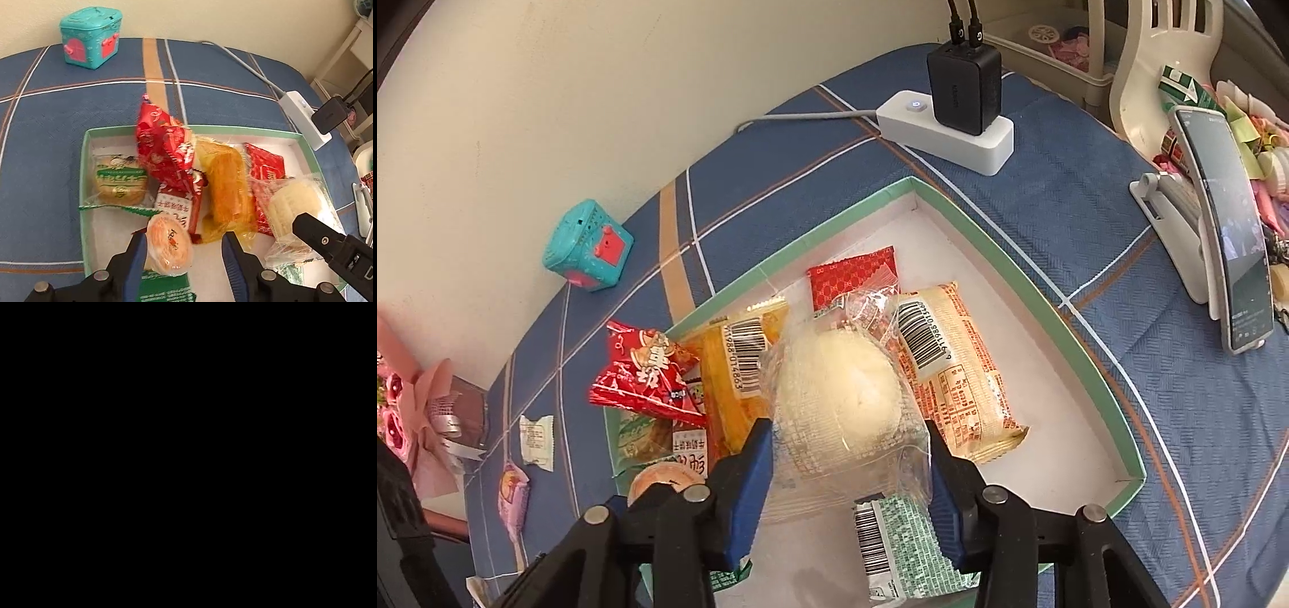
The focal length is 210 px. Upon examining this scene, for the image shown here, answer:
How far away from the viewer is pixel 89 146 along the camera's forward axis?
0.189m

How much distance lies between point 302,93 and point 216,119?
0.299m

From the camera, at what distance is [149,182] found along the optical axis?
17.9cm

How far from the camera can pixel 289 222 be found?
0.494 ft

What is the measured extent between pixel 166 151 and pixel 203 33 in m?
0.359

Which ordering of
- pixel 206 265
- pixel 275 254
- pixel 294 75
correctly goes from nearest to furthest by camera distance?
pixel 275 254 → pixel 206 265 → pixel 294 75

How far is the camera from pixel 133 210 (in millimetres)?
158

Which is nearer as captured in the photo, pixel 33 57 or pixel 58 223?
pixel 58 223

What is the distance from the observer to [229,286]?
0.166 metres

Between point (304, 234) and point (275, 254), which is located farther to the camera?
point (275, 254)

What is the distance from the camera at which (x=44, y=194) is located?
6.68 inches

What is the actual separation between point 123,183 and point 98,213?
0.142ft

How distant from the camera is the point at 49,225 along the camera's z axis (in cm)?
15.6

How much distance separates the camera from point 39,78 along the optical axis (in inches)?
9.88

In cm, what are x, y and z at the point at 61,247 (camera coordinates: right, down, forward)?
(-11.8, 8.5, 14.9)

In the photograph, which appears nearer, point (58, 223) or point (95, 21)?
point (58, 223)

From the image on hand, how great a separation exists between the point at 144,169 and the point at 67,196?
3.33 inches

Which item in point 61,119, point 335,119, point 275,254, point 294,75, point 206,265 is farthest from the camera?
point 294,75

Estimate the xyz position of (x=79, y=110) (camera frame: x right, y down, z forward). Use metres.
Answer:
(-0.134, -0.056, 0.232)

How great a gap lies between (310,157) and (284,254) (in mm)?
176

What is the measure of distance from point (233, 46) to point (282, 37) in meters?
0.134

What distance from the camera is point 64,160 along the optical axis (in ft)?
0.638

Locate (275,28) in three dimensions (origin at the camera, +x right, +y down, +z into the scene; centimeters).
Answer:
(20.8, -30.3, 39.3)
